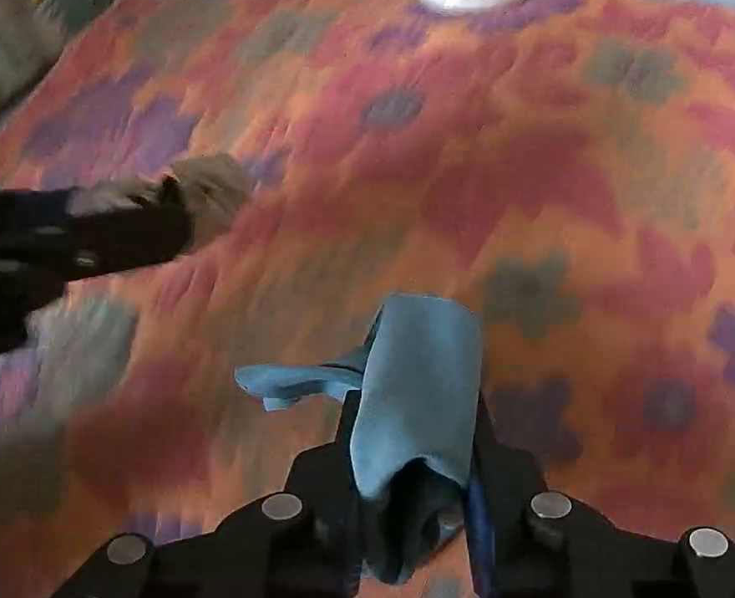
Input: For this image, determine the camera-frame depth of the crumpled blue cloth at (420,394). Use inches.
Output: Approximately 3.7 in
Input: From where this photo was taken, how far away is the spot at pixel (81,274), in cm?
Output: Approximately 12.4 cm
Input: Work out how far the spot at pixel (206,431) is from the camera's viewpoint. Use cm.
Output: Approximately 14.8 cm
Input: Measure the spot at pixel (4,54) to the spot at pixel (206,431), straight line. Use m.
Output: Approximately 0.496 m
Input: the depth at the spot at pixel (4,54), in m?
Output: Approximately 0.387 m
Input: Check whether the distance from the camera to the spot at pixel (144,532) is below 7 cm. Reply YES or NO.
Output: NO
